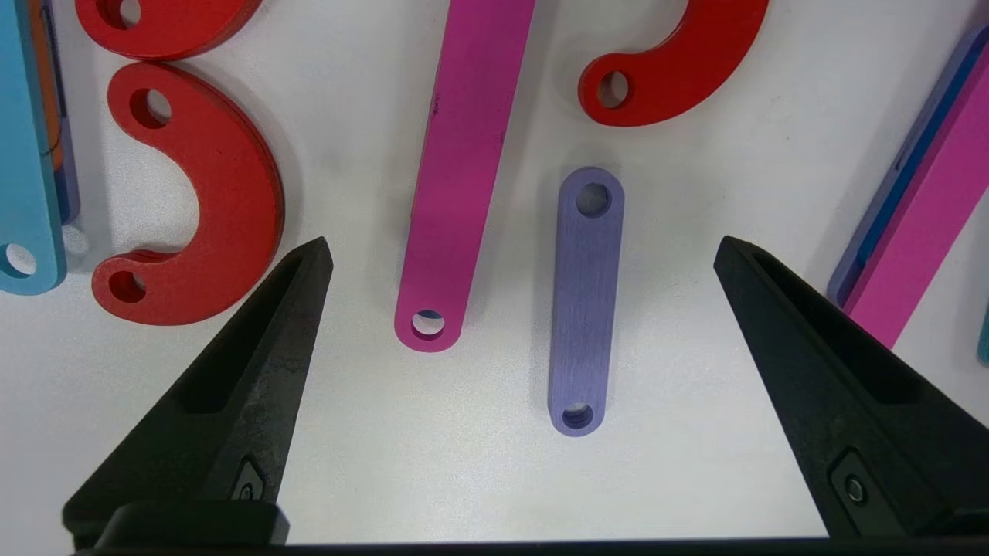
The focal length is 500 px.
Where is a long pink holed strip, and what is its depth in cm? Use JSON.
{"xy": [485, 37], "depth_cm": 12.0}
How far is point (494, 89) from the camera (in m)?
0.124
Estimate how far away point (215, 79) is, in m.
0.129
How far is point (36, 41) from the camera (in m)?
0.118
